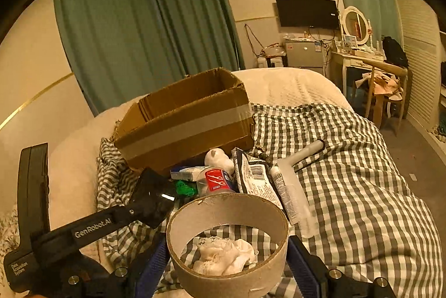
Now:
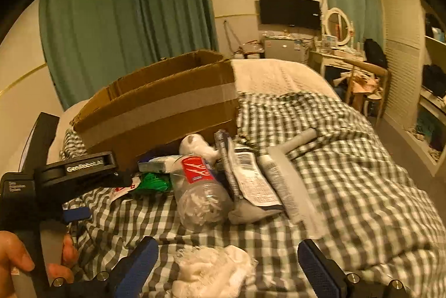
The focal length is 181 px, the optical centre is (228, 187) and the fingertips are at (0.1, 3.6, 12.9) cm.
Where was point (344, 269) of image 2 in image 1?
[326, 264]
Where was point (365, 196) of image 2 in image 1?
[356, 204]
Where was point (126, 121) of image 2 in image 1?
[159, 139]
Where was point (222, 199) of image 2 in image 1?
[235, 204]
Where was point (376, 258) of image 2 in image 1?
[355, 258]
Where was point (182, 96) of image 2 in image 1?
[204, 118]
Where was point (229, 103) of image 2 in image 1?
[244, 121]
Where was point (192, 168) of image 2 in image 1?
[213, 179]
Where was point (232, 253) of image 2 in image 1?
[240, 245]
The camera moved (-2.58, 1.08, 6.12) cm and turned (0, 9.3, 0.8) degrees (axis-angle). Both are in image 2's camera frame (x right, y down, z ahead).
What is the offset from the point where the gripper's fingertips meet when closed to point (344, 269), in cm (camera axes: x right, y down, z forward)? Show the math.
Same point in image 1: (326, 264)
Lens distortion: too large to triangulate
Depth by eye ≈ 13.9 cm
Right of the camera ≈ 11.5 cm
Down from the camera ≈ 8.0 cm
From the fingertips = (right, down, depth) − fingertips = (11.5, 8.0, 13.9) − (0.1, 3.6, 12.9) = (11.4, 4.4, 1.0) cm
If I closed now, would that point be between the fingertips? no
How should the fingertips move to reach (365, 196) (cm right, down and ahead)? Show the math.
Same point in image 1: (356, 204)
Lens distortion: too large to triangulate
Depth by eye ≈ 18.2 cm
Right of the camera ≈ 17.4 cm
Down from the camera ≈ 1.1 cm
From the fingertips = (right, down, depth) − fingertips = (17.4, 1.1, 18.2) − (0.1, 3.6, 12.9) = (17.3, -2.5, 5.3) cm
If I closed now, would that point be between the fingertips? no
